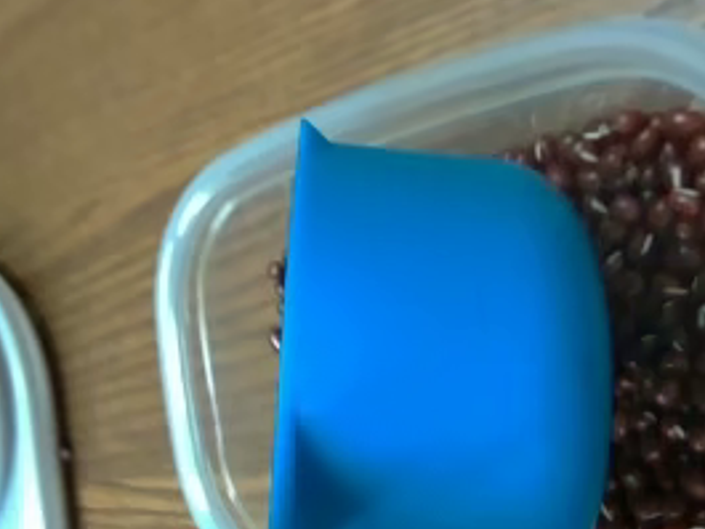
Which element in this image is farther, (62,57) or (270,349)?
(62,57)

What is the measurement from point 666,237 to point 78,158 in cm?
26.1

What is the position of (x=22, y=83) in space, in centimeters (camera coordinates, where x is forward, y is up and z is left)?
(39.0, 8.3, 15.2)

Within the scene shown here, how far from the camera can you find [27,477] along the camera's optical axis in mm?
354

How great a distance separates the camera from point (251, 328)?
0.235 m

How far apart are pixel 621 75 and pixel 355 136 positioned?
0.057 metres

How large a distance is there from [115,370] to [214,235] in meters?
0.152

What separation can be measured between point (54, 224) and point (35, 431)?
0.092m

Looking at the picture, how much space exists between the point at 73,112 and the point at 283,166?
0.198 m

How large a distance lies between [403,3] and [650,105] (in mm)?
110

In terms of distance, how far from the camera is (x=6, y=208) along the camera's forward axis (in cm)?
39.8

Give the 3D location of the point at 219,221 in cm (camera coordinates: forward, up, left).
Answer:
(22.2, 1.1, 3.5)

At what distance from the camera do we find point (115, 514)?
0.353 m

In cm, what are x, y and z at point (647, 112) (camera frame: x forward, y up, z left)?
(18.3, 3.1, -6.0)

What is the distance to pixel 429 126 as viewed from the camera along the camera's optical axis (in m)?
0.189

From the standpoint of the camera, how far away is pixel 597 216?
0.192 metres

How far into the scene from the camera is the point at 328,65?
286 millimetres

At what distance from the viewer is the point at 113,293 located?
0.353 meters

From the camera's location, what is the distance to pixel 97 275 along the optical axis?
1.177 ft
